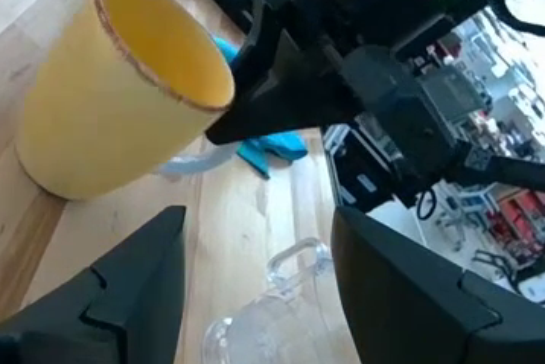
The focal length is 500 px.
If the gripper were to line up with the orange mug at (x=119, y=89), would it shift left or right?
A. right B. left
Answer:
B.
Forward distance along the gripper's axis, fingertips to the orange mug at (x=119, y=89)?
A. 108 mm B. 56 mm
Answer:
A.
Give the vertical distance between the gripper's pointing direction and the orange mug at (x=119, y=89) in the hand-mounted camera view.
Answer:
Up by 7 mm.
